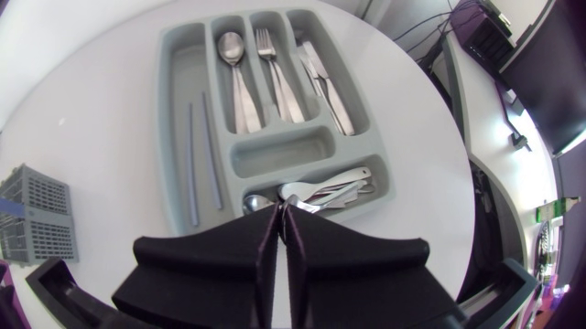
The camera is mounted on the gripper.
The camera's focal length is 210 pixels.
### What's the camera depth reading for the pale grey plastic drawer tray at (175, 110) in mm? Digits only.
280

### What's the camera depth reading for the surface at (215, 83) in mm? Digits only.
244

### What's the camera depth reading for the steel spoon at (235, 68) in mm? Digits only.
306

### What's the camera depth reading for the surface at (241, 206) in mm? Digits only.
214

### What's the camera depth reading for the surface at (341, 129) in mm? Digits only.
295

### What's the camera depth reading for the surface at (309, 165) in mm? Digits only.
236

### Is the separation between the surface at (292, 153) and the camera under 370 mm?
yes

